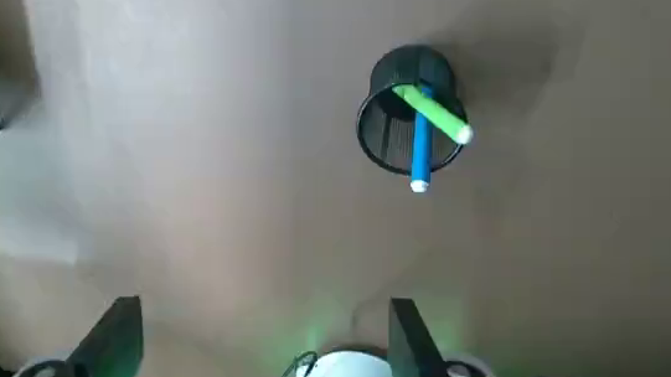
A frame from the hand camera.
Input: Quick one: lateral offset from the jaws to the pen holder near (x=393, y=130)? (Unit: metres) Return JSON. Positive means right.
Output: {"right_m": 0.106}
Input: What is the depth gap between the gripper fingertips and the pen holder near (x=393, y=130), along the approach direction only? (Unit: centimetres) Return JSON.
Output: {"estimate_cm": 32.9}
